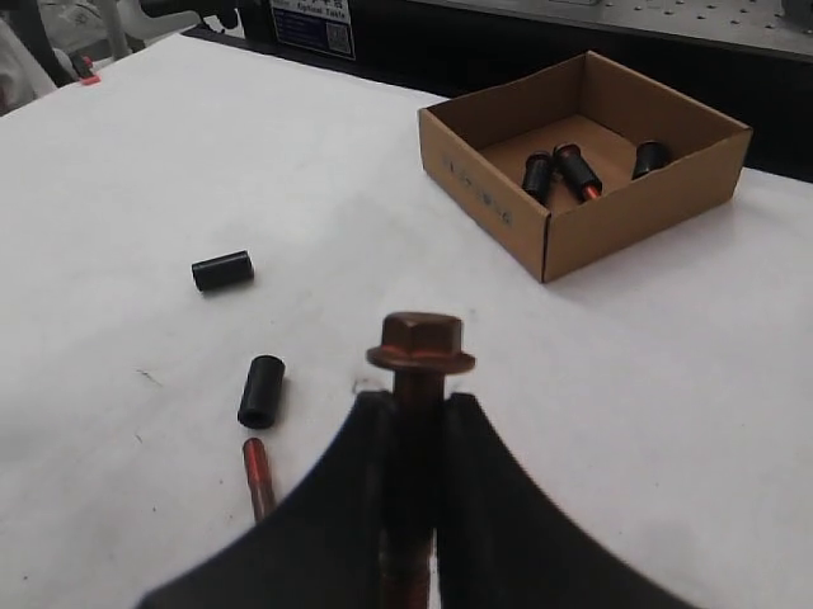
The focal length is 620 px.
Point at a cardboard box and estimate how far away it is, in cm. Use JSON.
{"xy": [588, 100], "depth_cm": 47.3}
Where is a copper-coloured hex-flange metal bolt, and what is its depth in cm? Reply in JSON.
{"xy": [419, 348], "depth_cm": 10.9}
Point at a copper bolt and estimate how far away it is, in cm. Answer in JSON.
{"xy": [258, 472], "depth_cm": 27.8}
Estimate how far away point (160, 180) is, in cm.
48.5
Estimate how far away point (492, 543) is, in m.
0.073
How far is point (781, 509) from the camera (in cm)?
25.0
